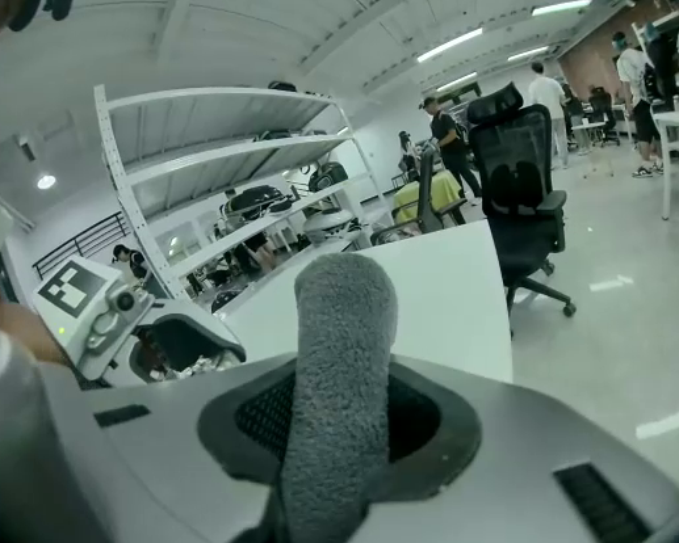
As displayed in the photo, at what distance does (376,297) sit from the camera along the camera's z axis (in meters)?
0.080

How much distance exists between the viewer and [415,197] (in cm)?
203.3

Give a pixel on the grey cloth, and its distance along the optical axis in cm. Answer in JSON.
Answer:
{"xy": [340, 337], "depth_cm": 7.1}

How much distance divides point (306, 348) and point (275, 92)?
5.640 ft

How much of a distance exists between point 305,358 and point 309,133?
6.753 ft

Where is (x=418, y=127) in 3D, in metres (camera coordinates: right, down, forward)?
(2.087, -3.747, 4.238)

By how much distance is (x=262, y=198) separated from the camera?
3.852 feet

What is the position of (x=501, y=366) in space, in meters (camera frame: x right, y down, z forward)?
(0.153, 0.094, 0.151)

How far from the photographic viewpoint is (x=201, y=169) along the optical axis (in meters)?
0.880

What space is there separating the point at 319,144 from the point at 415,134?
14.338ft

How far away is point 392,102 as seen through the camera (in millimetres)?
4114

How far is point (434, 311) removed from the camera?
0.880 ft

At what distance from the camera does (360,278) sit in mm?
82

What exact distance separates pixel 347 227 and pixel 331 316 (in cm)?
153.2

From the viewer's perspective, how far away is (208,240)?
6002mm

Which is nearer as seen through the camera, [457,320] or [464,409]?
[464,409]

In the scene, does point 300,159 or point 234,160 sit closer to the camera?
point 234,160

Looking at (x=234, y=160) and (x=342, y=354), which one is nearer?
(x=342, y=354)
